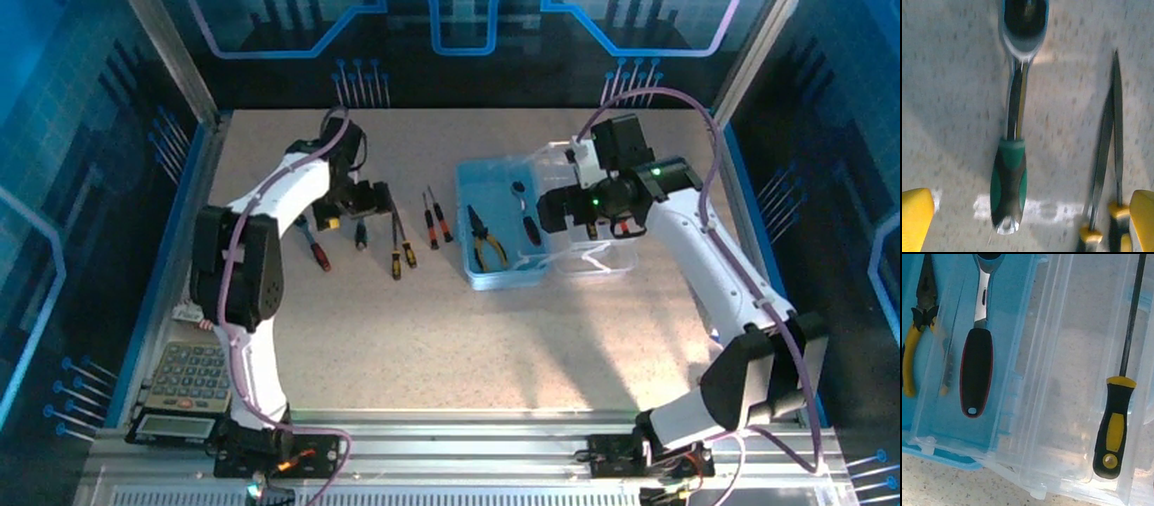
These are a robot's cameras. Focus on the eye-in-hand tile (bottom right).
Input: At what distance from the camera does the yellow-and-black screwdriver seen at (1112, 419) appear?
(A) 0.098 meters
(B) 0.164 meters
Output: B
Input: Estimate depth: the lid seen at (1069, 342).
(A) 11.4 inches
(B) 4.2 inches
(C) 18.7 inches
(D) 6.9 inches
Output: A
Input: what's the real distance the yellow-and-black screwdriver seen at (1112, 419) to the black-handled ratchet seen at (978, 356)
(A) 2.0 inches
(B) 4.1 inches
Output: B
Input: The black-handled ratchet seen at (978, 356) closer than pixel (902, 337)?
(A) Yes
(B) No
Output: A
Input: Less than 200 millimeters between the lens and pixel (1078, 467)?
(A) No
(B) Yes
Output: A
